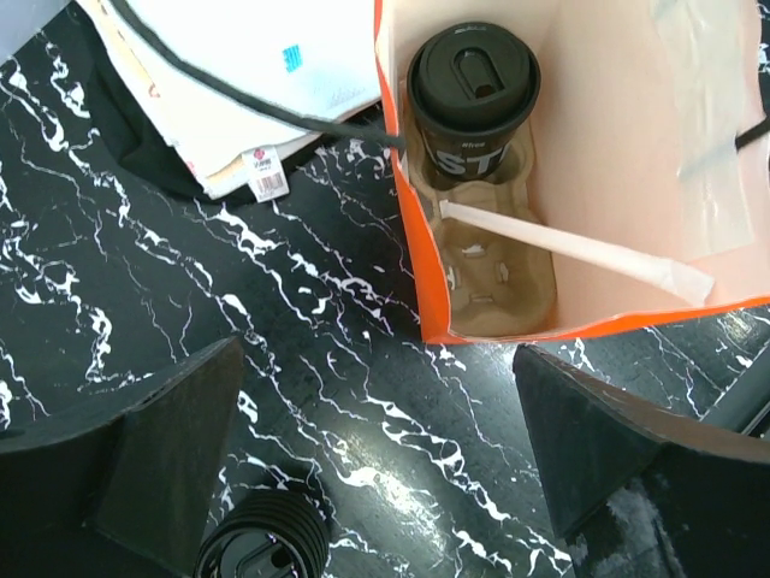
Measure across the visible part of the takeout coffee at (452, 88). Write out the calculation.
Actual size ≈ 8.4 cm
Edges: (411, 64), (517, 127)
Apparent size = √((517 - 411)² + (127 - 64)²) = 123 px
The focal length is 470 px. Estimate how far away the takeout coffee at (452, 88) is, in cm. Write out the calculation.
Depth = focal length · actual size / apparent size = 470 · 8.4 / 123 = 32.1 cm
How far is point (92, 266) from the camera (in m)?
0.431
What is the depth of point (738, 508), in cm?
5.7
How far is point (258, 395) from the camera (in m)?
0.413
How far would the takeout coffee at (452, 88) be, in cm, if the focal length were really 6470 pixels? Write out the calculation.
Depth = focal length · actual size / apparent size = 6470 · 8.4 / 123 = 441.9 cm
